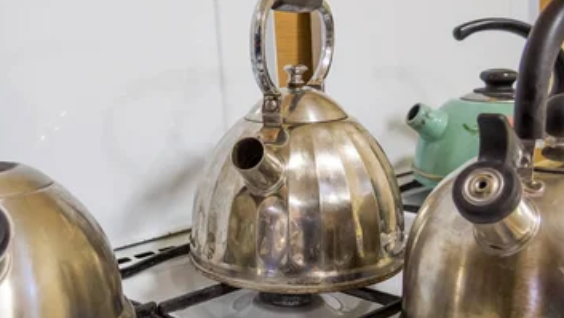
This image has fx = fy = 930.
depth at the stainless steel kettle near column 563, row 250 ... 54 centimetres
